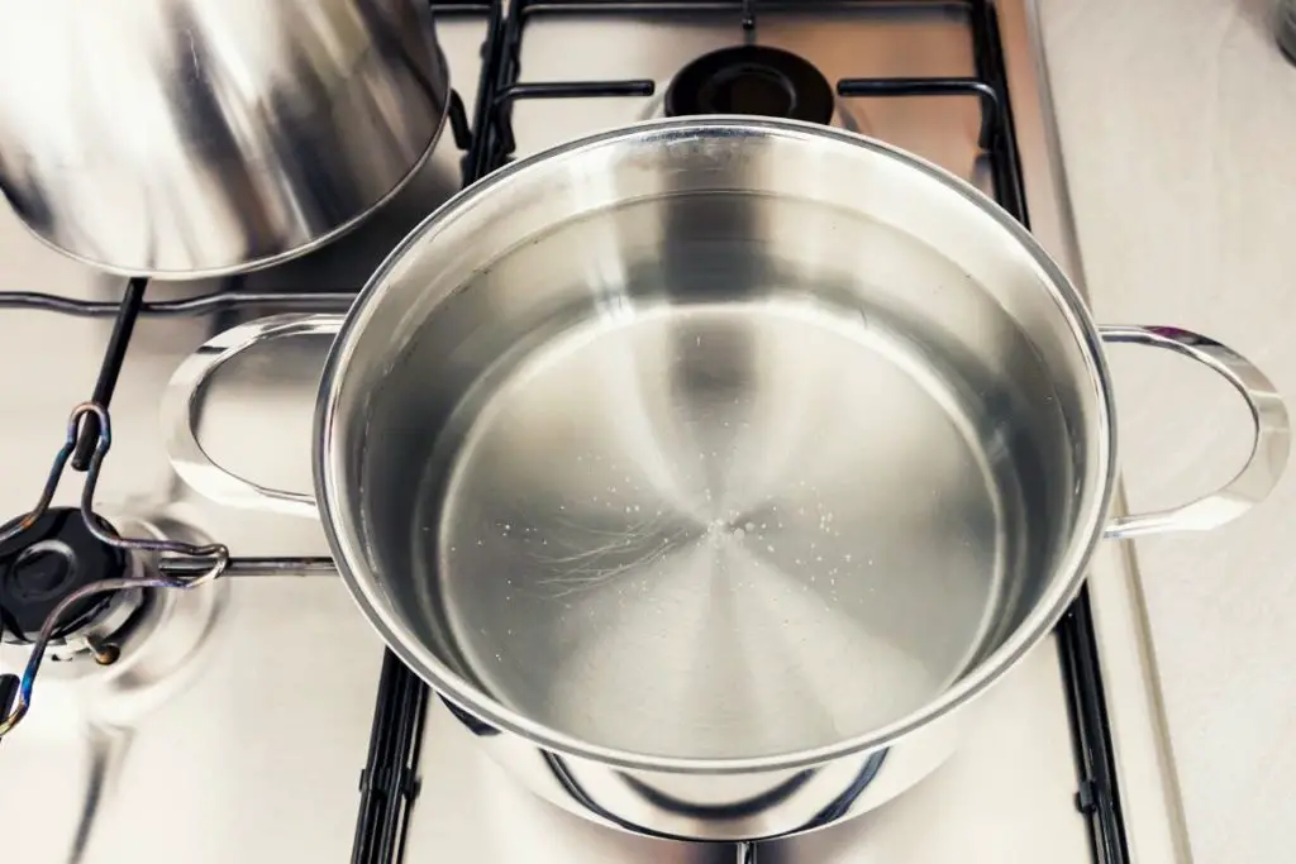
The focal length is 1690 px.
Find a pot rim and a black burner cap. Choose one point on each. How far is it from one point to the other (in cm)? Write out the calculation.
Pot rim: at (656, 763), depth ~ 45.6 cm
Black burner cap: at (752, 86), depth ~ 64.9 cm
Offset in the image plane ~ 22.5 cm
Depth offset = 64.9 - 45.6 = 19.3 cm
Straight-line distance = sqrt(offset in the image plane**2 + depth offset**2) = sqrt(22.5**2 + 19.3**2) = 29.6 cm
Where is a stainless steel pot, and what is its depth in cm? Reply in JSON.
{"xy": [715, 468], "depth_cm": 61.6}
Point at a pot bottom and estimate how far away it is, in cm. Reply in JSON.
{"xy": [718, 533], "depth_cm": 59.8}
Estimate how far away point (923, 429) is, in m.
0.62
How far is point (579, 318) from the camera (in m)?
0.65
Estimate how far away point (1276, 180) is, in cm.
63.8
